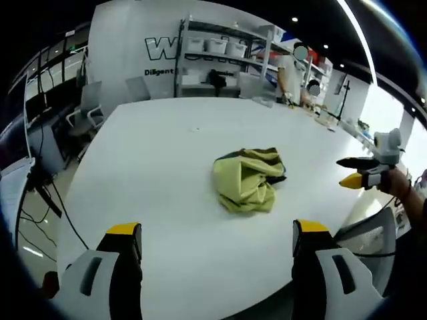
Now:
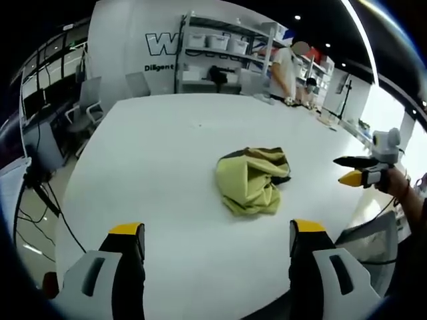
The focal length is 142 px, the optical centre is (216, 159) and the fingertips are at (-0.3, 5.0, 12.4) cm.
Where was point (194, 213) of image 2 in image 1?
[191, 211]
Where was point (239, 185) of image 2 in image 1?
[233, 184]
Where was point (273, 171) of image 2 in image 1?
[268, 170]
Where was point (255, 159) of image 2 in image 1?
[250, 159]
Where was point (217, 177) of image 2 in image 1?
[214, 177]
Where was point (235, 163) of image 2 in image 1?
[230, 163]
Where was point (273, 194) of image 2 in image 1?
[267, 192]
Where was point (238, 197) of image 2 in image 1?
[233, 195]
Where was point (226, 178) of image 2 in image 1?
[222, 178]
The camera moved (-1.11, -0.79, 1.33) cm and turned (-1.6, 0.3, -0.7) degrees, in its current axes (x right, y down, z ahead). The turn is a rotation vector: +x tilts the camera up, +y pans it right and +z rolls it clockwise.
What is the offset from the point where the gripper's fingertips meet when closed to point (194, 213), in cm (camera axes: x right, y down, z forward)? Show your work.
Same point in image 1: (191, 211)
Lens distortion: small
Without the rotation = (191, 211) rotated by (1.6, -0.3, 0.7) degrees = (190, 206)
Parallax in y = 206 - 213 = -7 px, too small to triangulate
Depth: about 26.2 cm
Right of the camera: about -4.4 cm
Down from the camera: about 10.6 cm
Offset = (right, down, depth) - fingertips = (-4.4, 10.6, 26.2) - (-0.3, 5.0, 12.4) = (-4.1, 5.6, 13.8) cm
Is that point where the fingertips would close? no
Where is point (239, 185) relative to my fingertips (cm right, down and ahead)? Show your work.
Same point in image 1: (233, 184)
Lens distortion: small
Without the rotation = (233, 184) rotated by (1.6, -0.3, 0.7) degrees = (232, 180)
Parallax in x = 232 - 239 = -7 px, too small to triangulate
Depth: about 26.1 cm
Right of the camera = (x - centre x) * depth / focal length = (239 - 216) * 26.1 / 142 = 4.2 cm
Down from the camera = (y - centre y) * depth / focal length = (185 - 159) * 26.1 / 142 = 4.8 cm
Offset = (right, down, depth) - fingertips = (4.2, 4.8, 26.1) - (-0.3, 5.0, 12.4) = (4.5, -0.2, 13.7) cm
Is that point where the fingertips would close? no
